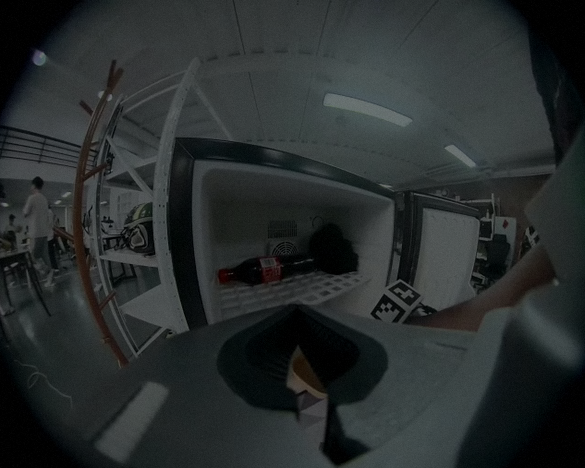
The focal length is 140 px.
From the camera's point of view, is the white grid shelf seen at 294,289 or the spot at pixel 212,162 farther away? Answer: The white grid shelf seen at 294,289
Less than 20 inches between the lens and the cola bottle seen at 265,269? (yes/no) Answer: Yes
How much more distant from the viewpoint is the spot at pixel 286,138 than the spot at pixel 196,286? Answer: 95.2 inches
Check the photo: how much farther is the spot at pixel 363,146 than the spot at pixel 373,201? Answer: 89.7 inches
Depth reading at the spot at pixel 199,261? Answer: 4.5 inches
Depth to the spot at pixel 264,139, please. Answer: 102.8 inches
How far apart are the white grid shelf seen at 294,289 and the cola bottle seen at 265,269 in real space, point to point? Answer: 2.9 inches
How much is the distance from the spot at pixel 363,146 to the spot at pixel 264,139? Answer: 84.4 inches
